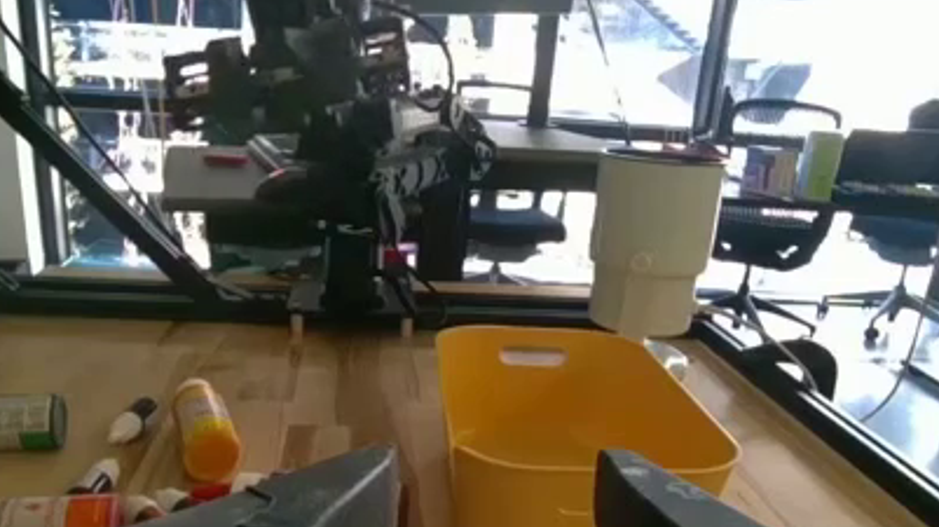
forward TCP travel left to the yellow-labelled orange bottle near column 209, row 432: 0.313 m
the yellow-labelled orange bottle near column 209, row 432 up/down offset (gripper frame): Down 0.152 m
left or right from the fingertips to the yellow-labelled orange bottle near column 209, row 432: Left
